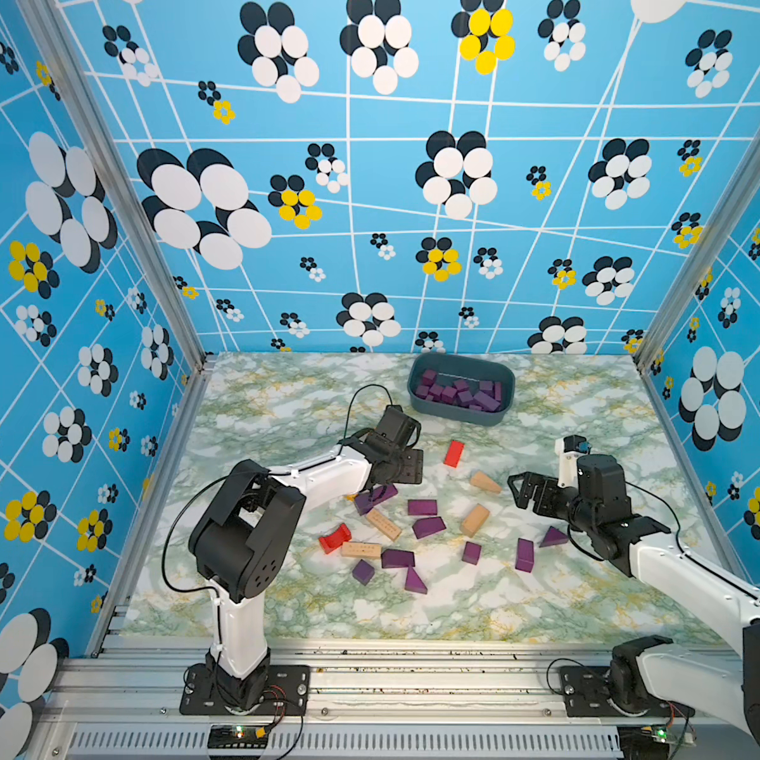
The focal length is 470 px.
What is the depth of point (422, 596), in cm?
84.7
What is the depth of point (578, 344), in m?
1.24
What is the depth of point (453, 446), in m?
1.05
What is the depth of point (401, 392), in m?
1.16
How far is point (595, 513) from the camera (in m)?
0.67
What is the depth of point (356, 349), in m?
1.26
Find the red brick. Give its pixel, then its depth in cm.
(454, 451), 104.4 cm
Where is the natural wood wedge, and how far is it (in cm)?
(480, 479), 97.7 cm
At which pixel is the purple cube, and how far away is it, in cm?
(472, 551), 88.0 cm
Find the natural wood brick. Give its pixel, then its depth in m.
(477, 517), 0.929 m
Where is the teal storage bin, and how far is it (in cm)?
(465, 390), 112.3 cm
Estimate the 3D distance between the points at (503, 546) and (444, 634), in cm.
20.0
